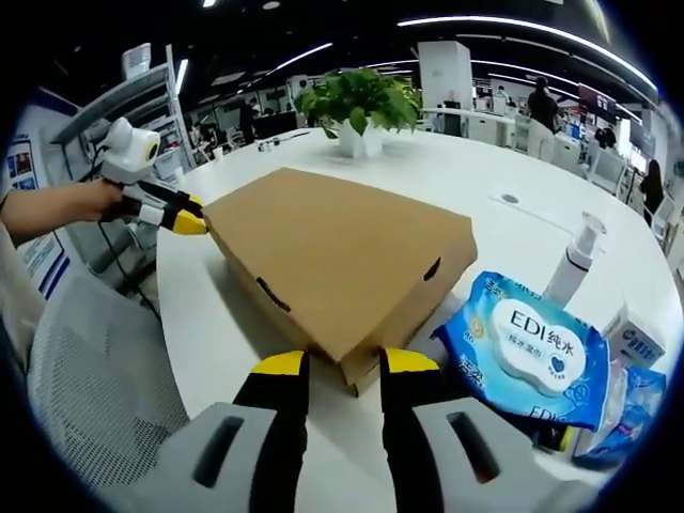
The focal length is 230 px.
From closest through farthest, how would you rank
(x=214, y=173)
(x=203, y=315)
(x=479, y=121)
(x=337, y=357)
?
(x=337, y=357) → (x=203, y=315) → (x=214, y=173) → (x=479, y=121)

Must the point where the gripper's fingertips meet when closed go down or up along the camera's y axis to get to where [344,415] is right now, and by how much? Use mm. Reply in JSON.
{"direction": "down", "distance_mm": 72}

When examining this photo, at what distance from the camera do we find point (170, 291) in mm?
283

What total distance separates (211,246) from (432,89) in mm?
5738

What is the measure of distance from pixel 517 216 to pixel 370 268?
357 mm

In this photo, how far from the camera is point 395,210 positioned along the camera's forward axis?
181mm

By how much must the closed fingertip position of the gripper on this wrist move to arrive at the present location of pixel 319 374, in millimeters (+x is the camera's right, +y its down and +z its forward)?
(-32, 49, 44)

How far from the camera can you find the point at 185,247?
0.384 m

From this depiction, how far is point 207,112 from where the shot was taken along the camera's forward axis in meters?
4.505

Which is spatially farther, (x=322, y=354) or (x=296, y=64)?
(x=296, y=64)

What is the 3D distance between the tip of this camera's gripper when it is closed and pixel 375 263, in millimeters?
50

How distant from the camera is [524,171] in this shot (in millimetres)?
488

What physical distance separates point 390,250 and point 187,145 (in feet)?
7.306

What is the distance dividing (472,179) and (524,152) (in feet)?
8.419

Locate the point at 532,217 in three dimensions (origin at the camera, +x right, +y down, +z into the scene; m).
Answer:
(0.352, -0.065, 0.306)

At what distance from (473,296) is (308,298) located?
0.434ft

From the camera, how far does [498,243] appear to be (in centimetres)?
27.0

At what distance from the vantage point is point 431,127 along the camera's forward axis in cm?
376.4

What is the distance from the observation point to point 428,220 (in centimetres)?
16.3

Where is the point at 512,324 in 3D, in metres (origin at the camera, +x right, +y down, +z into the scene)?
(0.135, 0.058, 0.136)

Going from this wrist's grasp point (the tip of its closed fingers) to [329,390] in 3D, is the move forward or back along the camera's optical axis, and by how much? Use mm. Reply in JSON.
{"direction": "forward", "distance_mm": 33}

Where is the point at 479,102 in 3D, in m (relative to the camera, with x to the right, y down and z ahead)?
(3.091, -3.419, 3.573)

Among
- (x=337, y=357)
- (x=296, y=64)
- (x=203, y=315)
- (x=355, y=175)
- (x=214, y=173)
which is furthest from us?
(x=296, y=64)

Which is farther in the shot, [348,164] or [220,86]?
[220,86]

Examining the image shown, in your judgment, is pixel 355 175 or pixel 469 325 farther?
pixel 355 175

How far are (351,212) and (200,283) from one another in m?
0.257

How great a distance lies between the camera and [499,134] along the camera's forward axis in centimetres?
213.9
